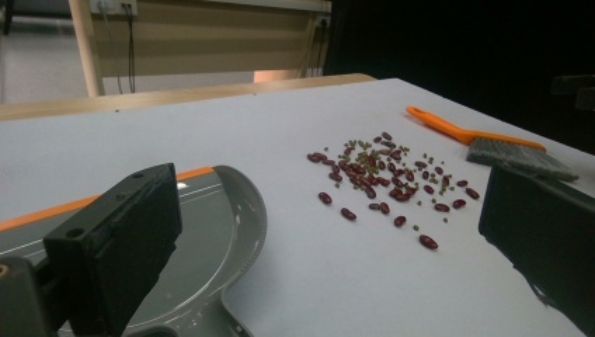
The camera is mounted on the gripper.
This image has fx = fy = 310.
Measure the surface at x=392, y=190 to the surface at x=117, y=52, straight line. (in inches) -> 56.7 in
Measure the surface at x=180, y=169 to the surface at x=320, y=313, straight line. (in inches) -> 7.4 in
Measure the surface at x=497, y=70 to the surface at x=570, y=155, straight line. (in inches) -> 18.6 in
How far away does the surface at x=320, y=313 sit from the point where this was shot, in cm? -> 18.9 cm
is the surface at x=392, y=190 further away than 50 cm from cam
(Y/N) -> N
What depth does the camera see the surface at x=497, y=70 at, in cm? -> 86.2 cm
